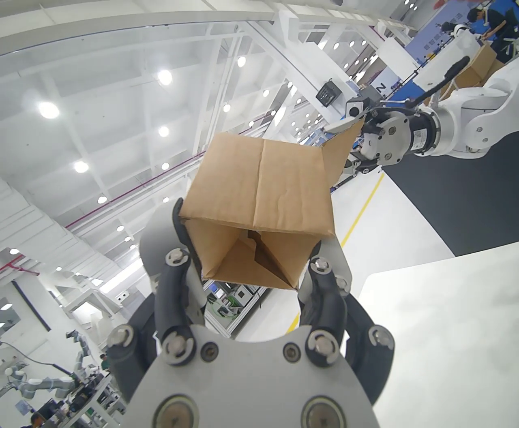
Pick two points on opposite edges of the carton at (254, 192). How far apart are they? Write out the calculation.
Real size ≈ 8.4 cm
Edges: (194, 177), (332, 212)
Size in the image = sqrt((332 - 194)^2 + (212 - 177)^2) = 142 px
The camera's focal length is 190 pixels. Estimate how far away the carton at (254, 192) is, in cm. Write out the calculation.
Distance = focal length * real size / size in the image = 190 * 8.4 / 142 = 11.2 cm
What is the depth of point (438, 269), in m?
0.432
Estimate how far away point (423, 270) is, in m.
0.468
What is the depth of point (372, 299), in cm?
54.8
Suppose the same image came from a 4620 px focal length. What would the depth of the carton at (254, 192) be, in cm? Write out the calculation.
Distance = focal length * real size / size in the image = 4620 * 8.4 / 142 = 273.3 cm
